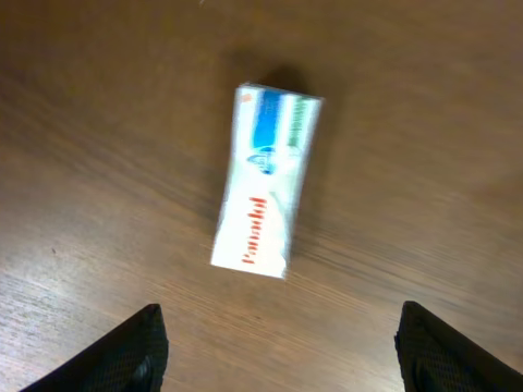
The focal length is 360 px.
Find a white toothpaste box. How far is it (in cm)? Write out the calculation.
Position in the image: (264, 180)
Edge pixels: (244, 271), (280, 89)
Size in the image = √((280 − 244)² + (271 − 89)²) = 186 px
True size ≈ 12.0 cm
Distance from the camera = focal length × true size / size in the image = 360 × 12.0 / 186 = 23.2 cm
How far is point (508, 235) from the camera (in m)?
0.260
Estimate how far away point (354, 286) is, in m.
0.271
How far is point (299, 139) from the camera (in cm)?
22.1
